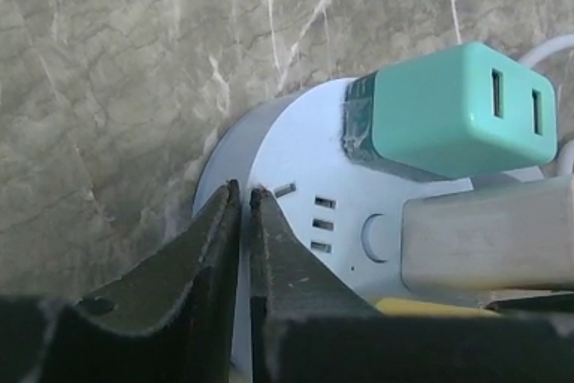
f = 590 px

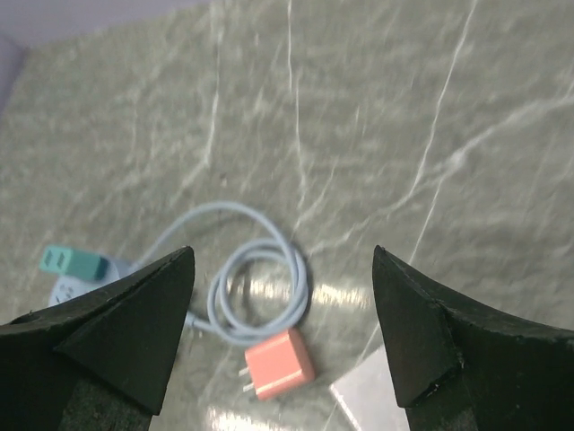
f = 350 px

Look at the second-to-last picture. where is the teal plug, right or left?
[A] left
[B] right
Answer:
[B]
